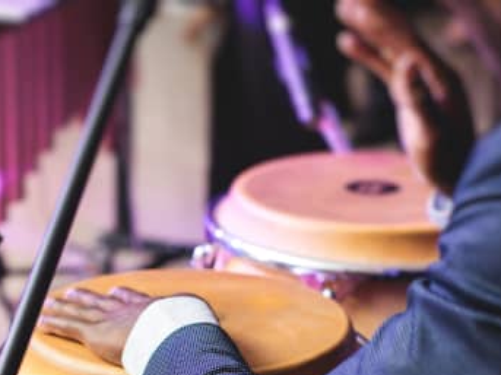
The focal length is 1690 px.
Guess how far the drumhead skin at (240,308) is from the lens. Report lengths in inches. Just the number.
62.3
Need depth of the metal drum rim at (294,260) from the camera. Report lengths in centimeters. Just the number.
186.0
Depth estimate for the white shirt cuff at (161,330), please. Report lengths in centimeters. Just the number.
141.7
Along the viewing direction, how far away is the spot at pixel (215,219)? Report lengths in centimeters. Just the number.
200.7
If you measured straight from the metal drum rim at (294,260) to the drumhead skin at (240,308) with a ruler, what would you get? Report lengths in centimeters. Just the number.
29.2
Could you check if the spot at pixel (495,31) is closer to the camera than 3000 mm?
yes
